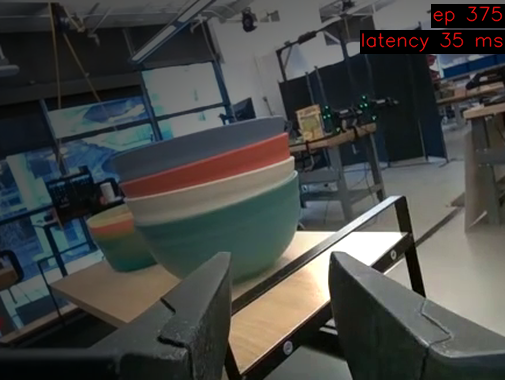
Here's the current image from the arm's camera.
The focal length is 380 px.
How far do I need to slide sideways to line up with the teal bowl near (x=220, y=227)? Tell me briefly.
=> Something like 35 mm left.
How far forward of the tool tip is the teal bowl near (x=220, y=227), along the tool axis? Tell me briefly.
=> Approximately 157 mm.
